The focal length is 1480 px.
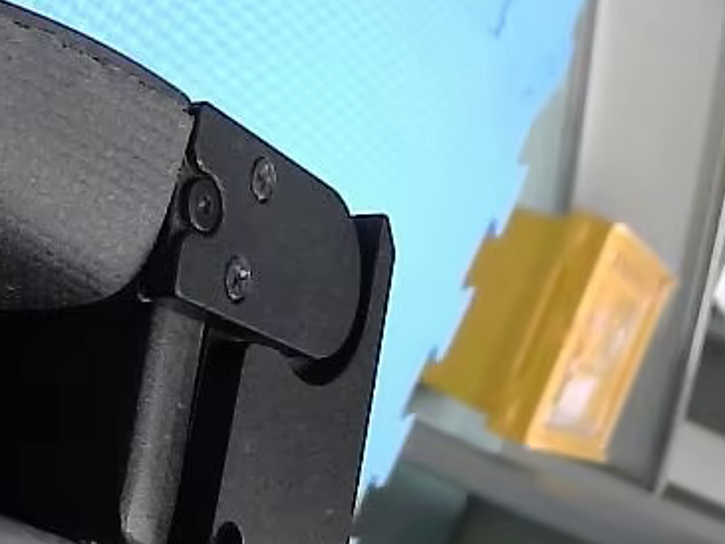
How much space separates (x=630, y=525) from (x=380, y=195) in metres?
1.150

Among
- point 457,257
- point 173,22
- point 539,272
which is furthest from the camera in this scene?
point 539,272

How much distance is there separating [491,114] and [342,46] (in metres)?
0.110

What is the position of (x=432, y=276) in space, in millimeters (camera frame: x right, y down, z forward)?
(22, 2, 464)

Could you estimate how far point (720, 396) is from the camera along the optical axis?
227.3 cm

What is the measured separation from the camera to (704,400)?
89.58 inches

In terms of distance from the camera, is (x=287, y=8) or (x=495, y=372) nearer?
(x=287, y=8)

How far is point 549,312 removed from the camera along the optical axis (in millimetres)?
1449

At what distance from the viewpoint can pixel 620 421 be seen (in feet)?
6.533

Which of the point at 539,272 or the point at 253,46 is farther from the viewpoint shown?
the point at 539,272

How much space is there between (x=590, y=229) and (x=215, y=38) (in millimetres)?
1163

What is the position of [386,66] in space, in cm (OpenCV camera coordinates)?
(0.6, -5.2, 37.2)

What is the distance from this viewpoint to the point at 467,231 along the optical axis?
468 millimetres

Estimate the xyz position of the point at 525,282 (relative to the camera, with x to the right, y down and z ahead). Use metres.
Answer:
(0.162, 0.012, 1.461)

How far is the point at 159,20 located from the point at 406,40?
11.0 cm

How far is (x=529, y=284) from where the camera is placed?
57.44 inches

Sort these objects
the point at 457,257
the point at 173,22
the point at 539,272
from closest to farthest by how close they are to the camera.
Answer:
the point at 173,22 < the point at 457,257 < the point at 539,272

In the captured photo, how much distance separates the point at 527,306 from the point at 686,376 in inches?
20.39

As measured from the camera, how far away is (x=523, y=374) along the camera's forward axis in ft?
4.782

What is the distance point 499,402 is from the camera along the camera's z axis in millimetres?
1461

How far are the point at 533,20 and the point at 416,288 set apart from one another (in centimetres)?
9.3

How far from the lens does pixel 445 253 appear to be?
46.2 centimetres

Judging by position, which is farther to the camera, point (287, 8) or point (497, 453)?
point (497, 453)
